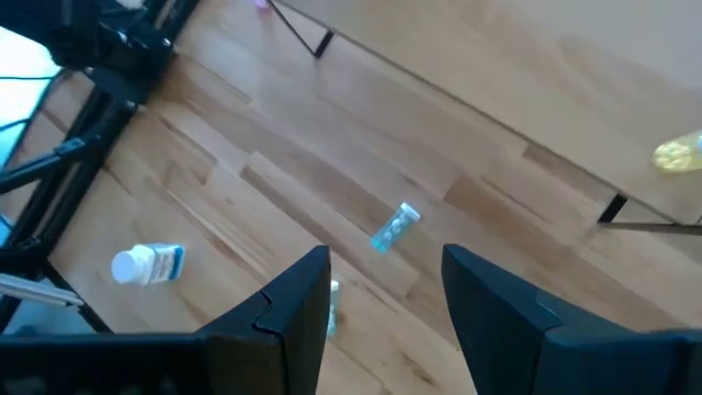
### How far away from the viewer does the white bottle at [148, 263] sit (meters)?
0.449 m, roughly.

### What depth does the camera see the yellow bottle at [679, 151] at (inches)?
Looks like 9.0 in.

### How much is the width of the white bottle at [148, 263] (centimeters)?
5.2 cm or so.

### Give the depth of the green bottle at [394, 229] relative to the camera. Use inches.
Close to 16.9 in.

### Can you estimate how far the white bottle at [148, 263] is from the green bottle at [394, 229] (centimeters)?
Best guess: 31.5 cm.

